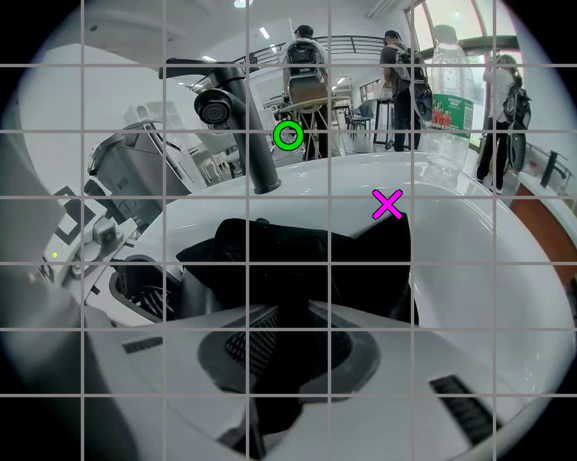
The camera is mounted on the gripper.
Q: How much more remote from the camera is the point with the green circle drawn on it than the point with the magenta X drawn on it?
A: 269.6 centimeters.
